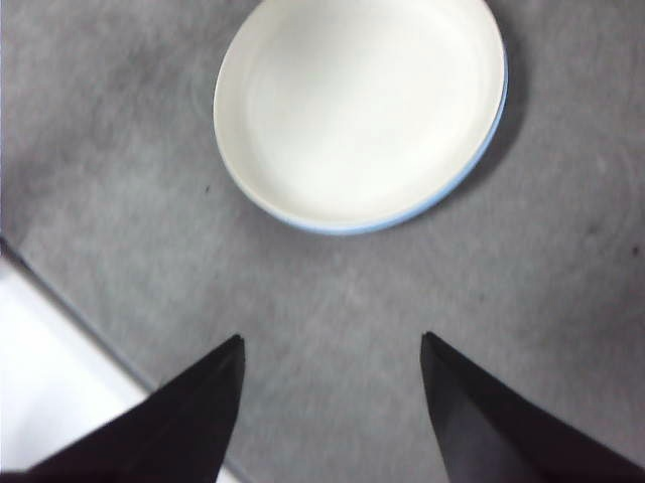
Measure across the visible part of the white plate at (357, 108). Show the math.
Actual size ≈ 20.1 cm
Edge pixels: (214, 117), (499, 117)
Apparent size = 499 − 214 = 285 px
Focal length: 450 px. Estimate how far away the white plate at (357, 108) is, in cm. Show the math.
Distance = focal length × actual size / apparent size = 450 × 20.1 / 285 = 31.7 cm
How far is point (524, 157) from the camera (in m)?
0.288
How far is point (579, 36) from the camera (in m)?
0.293
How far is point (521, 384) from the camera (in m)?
0.260
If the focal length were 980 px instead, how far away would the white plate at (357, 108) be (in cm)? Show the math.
Distance = focal length × actual size / apparent size = 980 × 20.1 / 285 = 69.1 cm
